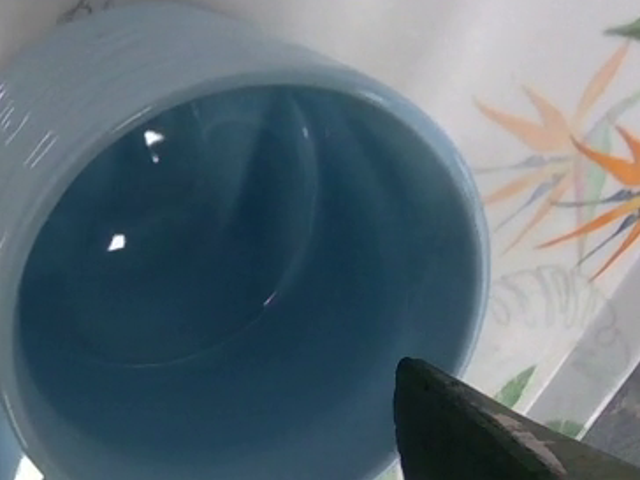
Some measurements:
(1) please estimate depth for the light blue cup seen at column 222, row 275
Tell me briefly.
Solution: Somewhere near 0.208 m.
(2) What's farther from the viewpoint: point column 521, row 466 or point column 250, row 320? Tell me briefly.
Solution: Point column 250, row 320, by depth.
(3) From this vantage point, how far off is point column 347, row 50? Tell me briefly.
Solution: 0.217 m from the camera.
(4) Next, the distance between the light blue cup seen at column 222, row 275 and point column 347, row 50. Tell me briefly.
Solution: That's roughly 0.071 m.
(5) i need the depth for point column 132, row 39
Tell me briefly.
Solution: Somewhere near 0.165 m.
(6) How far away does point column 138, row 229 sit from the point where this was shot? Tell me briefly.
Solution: Roughly 0.198 m from the viewpoint.
